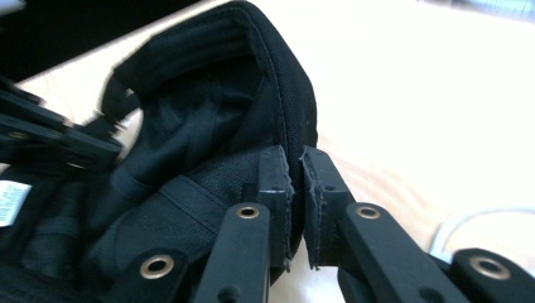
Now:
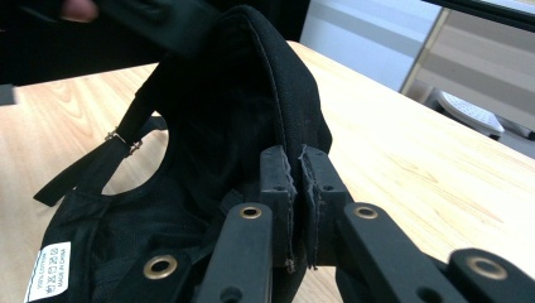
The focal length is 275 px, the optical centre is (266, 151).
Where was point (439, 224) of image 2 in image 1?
[456, 125]
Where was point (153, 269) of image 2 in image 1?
on the gripper
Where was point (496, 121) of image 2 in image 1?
out of view
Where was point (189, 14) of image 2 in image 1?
moved
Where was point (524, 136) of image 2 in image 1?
out of view
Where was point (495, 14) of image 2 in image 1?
out of view
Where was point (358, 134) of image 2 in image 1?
[354, 51]
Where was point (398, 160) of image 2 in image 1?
[402, 69]
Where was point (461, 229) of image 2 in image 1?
[483, 126]
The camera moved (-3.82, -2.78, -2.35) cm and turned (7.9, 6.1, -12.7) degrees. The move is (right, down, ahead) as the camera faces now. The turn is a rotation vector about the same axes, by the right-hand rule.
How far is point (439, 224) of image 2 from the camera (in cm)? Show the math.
In image 1: (456, 125)
Lens distortion: small
Corrected for the turn = (456, 125) rotated by (-7.9, -6.1, 12.7) degrees = (414, 200)
Shift in x = 414 - 439 = -25 px
Pixels from centre = 414 - 266 = 148 px
Depth = (focal length × move right - pixels from centre × move ahead) / shift = (275 × (-3.82) - 148 × (-2.35)) / (-25) = (-1050.5 - (-347.8)) / (-25) = -702.7 / (-25) = 28.1 cm
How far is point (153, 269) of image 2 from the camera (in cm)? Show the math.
In image 1: it moves with the camera, so can't triangulate
Estimated depth ≈ 5.6 cm
